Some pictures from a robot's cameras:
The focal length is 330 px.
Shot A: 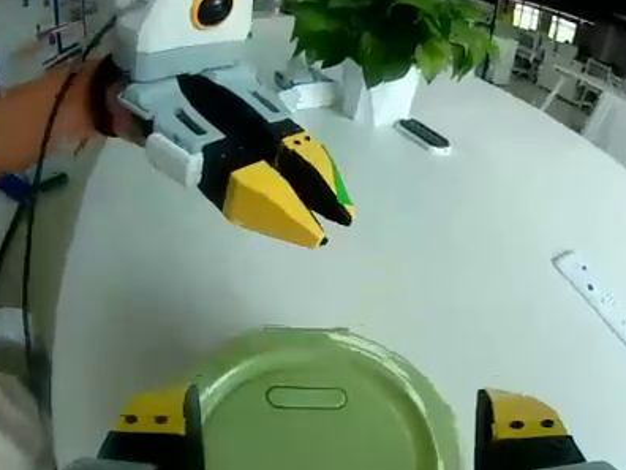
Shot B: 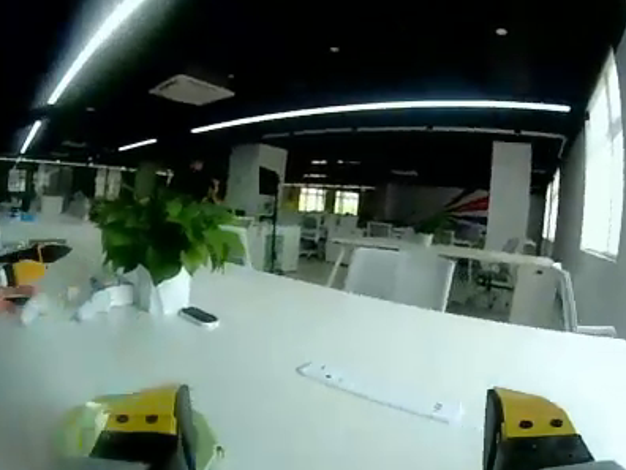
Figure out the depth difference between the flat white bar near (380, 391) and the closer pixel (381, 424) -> roughly 3.8 inches
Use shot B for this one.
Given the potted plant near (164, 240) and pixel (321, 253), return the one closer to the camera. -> the potted plant near (164, 240)
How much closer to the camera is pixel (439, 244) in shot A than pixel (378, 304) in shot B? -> 27.9 inches
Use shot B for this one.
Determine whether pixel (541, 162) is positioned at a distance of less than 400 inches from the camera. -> yes
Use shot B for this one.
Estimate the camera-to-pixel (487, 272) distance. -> roughly 159.2 inches
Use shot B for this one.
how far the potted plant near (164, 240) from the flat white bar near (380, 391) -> roughly 21.9 inches
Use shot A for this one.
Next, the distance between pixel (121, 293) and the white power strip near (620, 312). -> roughly 22.9 inches
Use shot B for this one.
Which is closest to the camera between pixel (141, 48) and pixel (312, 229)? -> pixel (141, 48)
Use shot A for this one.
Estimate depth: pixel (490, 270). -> roughly 13.2 inches
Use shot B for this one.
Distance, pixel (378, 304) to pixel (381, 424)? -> roughly 26.5 inches
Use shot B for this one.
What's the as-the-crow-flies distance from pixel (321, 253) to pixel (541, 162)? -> roughly 164.8 inches
